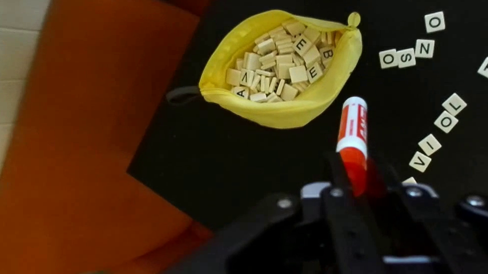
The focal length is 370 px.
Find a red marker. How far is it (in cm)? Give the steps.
Location: (353, 125)
Edges: (336, 146), (366, 146)
Apparent size = 366 - 336 = 30 px
True size ≈ 1.4 cm
Distance from the camera = focal length × true size / apparent size = 370 × 1.4 / 30 = 17.3 cm
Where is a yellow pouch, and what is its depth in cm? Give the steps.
Location: (284, 114)
Edges: (205, 66), (351, 71)
Apparent size = √((351 - 205)² + (71 - 66)²) = 146 px
True size ≈ 16.3 cm
Distance from the camera = focal length × true size / apparent size = 370 × 16.3 / 146 = 41.3 cm
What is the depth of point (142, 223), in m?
0.873
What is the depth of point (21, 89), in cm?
58.4
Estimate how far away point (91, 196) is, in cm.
70.2
